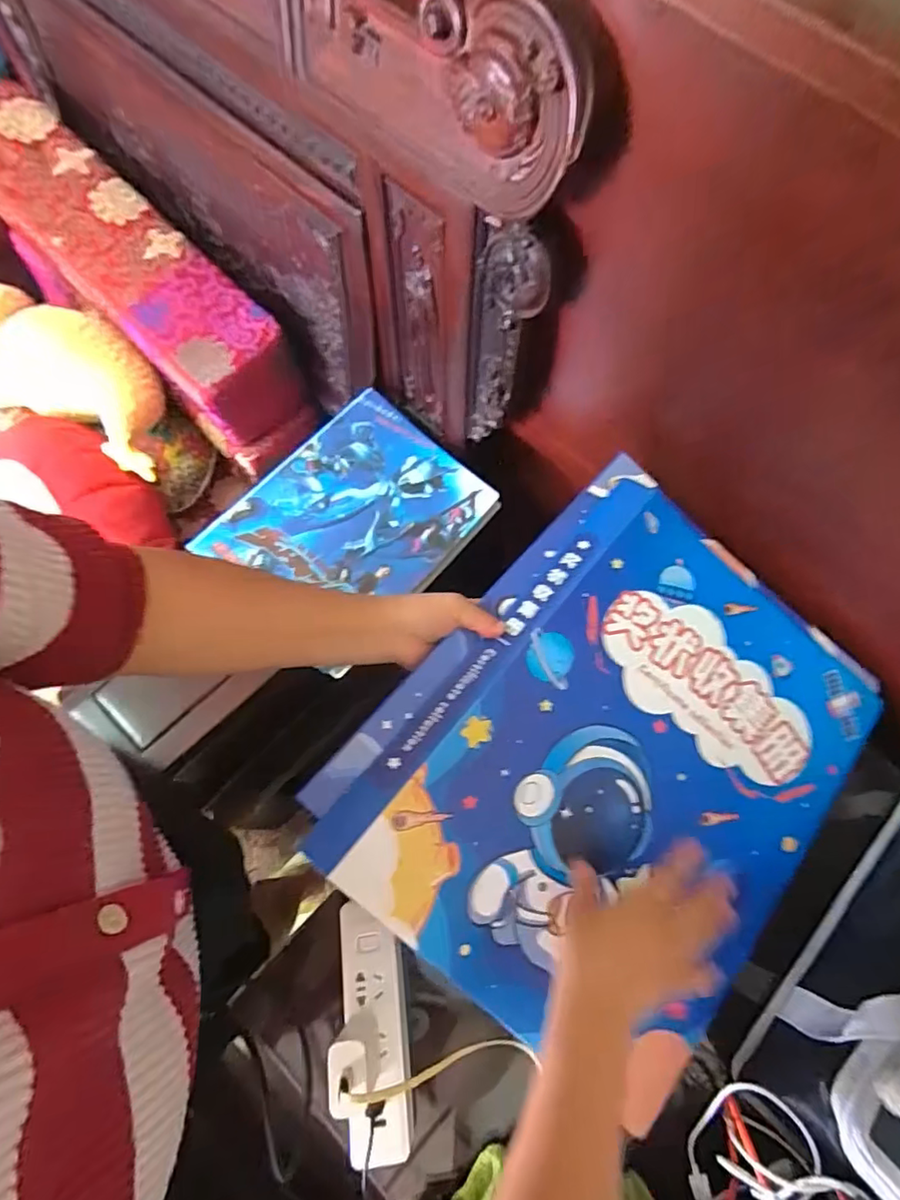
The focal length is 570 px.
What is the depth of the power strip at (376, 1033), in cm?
46.1
